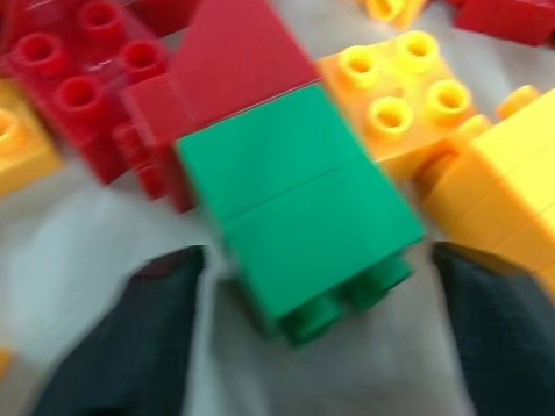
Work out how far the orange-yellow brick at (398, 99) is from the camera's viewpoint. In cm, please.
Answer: 10.4
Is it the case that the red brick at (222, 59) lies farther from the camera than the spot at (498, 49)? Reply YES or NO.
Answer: NO
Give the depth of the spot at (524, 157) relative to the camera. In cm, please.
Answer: 9.1
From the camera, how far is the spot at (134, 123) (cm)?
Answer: 9.2
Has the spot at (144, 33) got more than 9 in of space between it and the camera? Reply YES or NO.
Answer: NO
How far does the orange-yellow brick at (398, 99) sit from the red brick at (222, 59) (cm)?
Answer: 4.0
